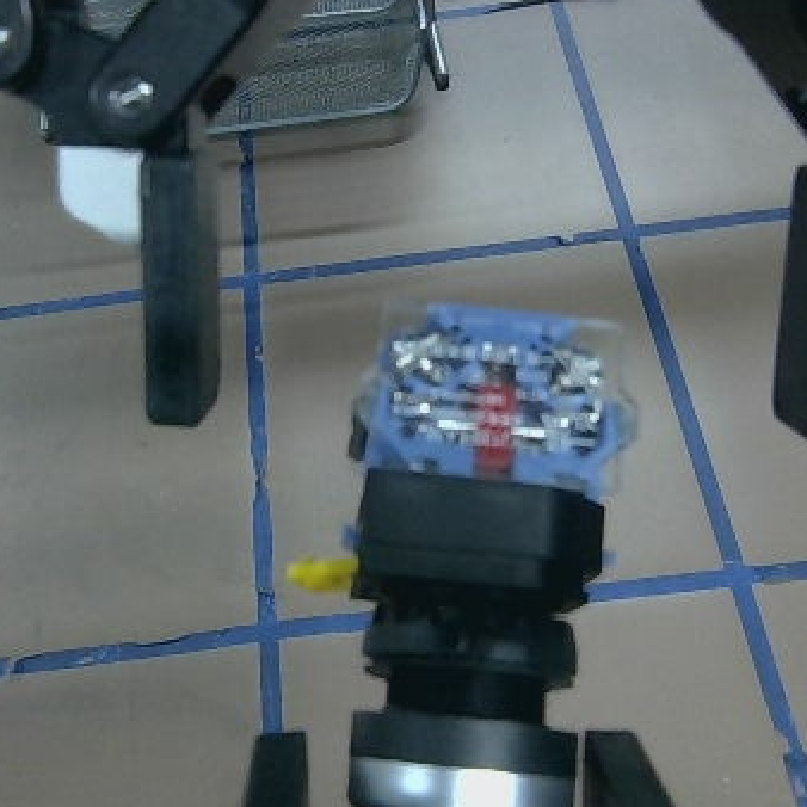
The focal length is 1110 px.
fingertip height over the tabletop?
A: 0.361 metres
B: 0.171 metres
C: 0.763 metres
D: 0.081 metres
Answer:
A: 0.361 metres
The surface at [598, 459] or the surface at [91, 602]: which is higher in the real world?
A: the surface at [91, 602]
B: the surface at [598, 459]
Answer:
B: the surface at [598, 459]
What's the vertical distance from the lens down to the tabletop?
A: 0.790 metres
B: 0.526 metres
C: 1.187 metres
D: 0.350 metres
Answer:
B: 0.526 metres
